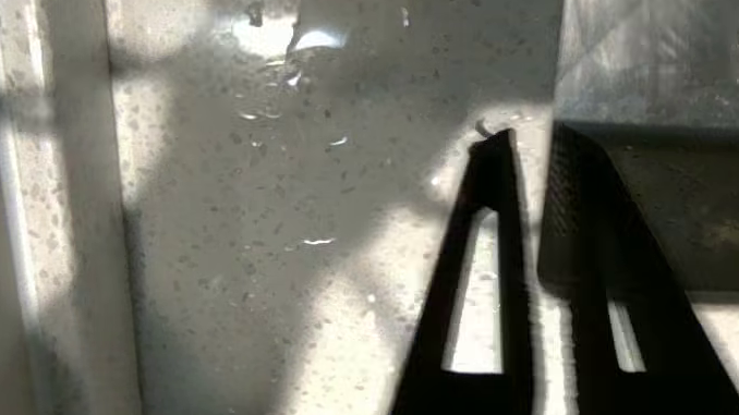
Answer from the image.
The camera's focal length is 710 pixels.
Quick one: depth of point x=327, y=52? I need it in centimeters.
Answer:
About 24.8 centimeters.
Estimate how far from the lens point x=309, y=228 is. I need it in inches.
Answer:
About 10.7 inches.
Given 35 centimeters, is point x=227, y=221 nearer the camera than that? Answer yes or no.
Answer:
Yes.
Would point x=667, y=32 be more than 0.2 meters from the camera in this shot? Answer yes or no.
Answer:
Yes.
